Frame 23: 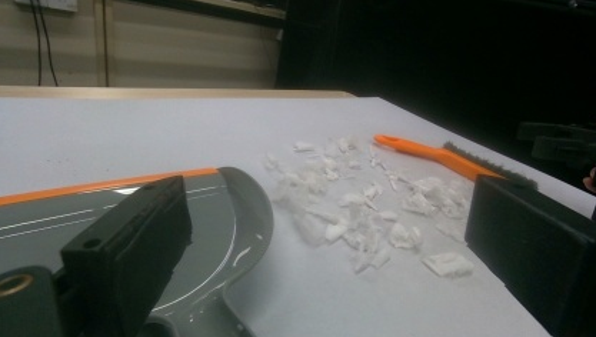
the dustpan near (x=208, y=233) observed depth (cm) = 22
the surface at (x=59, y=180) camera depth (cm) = 23
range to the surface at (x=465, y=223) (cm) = 32
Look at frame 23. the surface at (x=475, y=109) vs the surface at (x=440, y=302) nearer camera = surface at (x=440, y=302)
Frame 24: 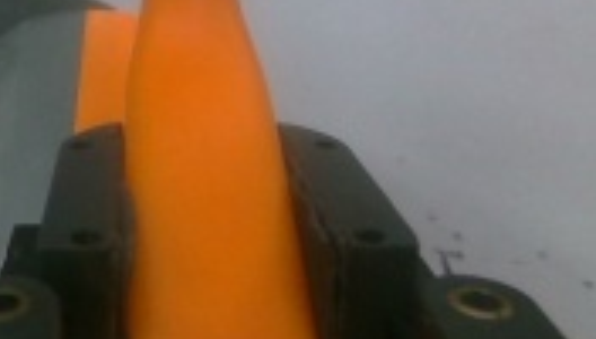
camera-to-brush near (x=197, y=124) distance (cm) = 10
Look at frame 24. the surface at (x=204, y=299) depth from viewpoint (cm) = 8
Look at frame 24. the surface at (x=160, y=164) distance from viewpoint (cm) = 9
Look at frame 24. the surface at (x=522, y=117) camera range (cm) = 21
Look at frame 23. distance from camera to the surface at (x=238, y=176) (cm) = 27
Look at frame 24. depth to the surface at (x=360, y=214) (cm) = 9
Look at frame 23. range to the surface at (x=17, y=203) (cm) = 19
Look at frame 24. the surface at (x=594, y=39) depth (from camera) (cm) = 23
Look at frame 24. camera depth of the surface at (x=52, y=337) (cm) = 6
